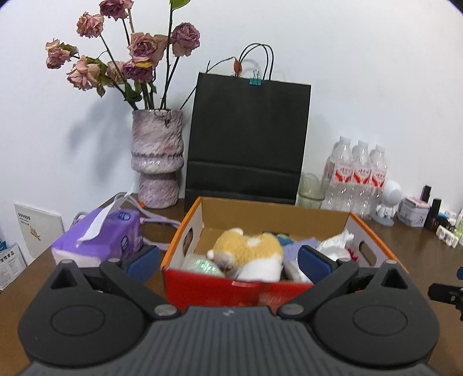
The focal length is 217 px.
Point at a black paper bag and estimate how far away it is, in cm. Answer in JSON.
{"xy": [249, 138], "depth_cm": 45.6}
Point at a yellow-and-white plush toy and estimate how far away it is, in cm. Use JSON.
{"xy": [249, 251], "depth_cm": 28.6}
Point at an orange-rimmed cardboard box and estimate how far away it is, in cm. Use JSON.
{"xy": [368, 228], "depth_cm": 34.3}
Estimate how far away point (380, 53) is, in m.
0.43
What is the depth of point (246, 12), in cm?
43.6
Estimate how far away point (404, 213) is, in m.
0.56
